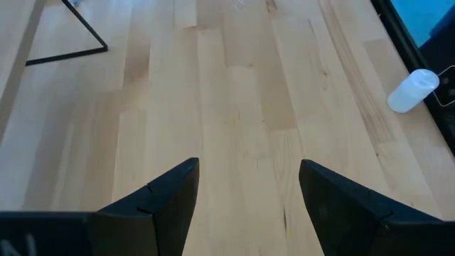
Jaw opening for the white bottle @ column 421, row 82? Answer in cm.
3.3 cm
